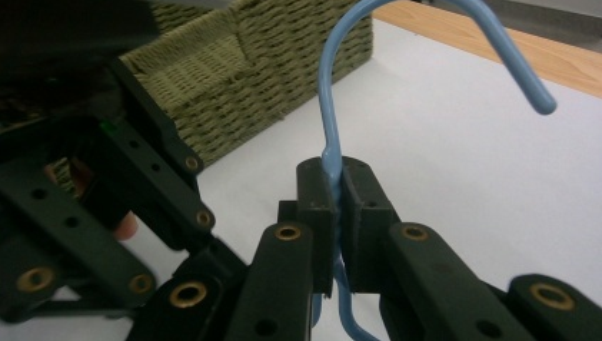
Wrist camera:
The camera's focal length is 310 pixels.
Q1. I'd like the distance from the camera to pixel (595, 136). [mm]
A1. Around 244 mm.

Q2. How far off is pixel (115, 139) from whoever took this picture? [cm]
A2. The depth is 10.6 cm.

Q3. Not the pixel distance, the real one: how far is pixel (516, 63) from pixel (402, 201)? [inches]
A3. About 6.6 in, straight-line.

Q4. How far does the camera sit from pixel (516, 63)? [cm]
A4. 8.1 cm, roughly.

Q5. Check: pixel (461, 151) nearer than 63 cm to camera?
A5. yep

